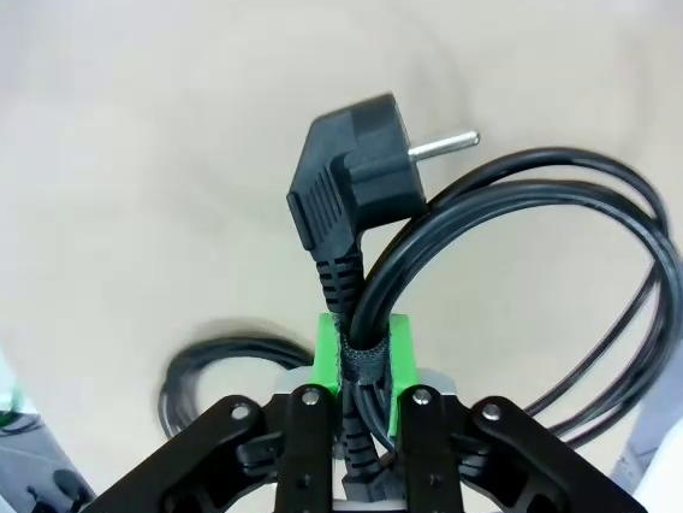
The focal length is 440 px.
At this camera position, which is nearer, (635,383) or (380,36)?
(635,383)

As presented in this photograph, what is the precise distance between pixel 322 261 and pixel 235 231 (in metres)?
0.15

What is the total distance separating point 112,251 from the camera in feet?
0.89

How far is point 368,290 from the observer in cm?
13.3

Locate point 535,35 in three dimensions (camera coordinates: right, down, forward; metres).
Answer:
(0.111, -0.128, 0.210)

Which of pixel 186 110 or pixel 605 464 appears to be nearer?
pixel 186 110

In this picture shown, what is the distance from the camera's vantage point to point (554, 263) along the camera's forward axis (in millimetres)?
272

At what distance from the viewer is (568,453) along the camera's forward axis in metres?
0.08

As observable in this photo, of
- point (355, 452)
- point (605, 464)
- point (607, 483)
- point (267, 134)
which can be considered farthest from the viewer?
point (605, 464)

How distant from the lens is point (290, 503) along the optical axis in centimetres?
7.4

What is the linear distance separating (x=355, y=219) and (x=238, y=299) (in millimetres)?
181

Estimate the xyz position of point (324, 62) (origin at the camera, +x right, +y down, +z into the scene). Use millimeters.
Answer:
(-10, -106, 221)

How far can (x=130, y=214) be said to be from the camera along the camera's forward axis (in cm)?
25.9

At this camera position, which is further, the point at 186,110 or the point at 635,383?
the point at 186,110

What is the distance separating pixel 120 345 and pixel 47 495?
2.27m

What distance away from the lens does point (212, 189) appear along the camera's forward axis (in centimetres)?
25.3

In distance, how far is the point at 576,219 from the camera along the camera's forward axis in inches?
10.17

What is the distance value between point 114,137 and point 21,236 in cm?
11.9

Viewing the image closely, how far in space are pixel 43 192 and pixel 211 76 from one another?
147 mm

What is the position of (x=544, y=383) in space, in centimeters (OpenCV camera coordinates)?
(16.6, 10.3, 31.9)

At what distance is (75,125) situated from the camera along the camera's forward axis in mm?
233

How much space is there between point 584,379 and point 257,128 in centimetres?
32.0

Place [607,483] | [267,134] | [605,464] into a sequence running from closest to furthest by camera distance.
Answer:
1. [607,483]
2. [267,134]
3. [605,464]
